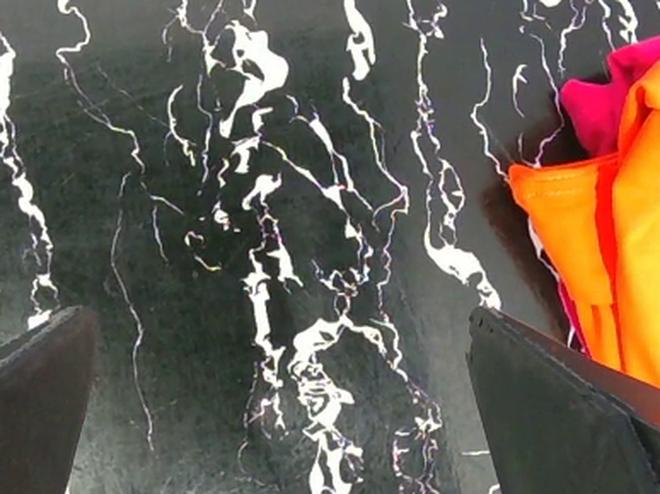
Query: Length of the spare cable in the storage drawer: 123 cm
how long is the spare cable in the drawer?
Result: 123 cm
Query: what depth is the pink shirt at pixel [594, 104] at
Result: 33.7 cm
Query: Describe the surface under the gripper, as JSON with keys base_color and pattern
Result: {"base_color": "black", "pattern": "white marble-like veins"}
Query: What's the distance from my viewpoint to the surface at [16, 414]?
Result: 10.5 cm
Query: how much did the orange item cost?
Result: The photo doesn't show what it cost, so I can't tell.
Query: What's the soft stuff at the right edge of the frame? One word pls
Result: Fabric
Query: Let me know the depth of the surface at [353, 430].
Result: 32.6 cm
